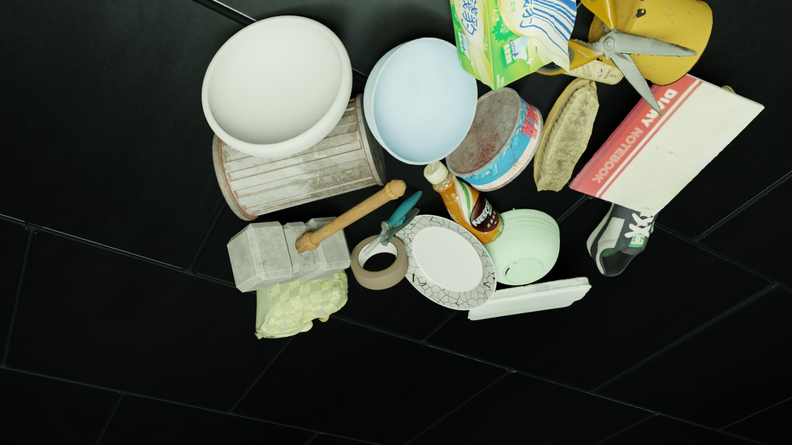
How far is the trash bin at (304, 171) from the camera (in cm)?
75.0
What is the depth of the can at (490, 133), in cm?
73.8
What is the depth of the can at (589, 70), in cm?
71.4
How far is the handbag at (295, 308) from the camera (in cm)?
100.0
